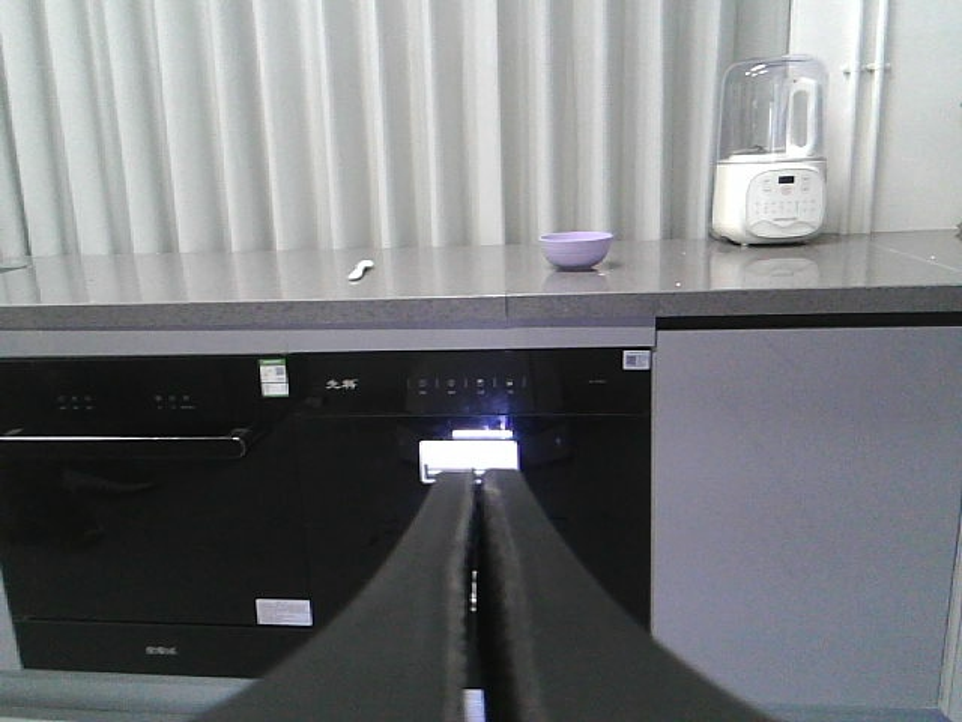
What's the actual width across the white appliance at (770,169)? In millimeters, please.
223 mm.

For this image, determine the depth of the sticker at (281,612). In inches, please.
53.1 in.

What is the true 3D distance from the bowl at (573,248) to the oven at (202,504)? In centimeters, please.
78.5 cm.

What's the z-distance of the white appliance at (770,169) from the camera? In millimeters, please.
1460 mm.

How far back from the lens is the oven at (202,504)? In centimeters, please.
130.9 cm.

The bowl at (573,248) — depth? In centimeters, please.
130.0 cm.

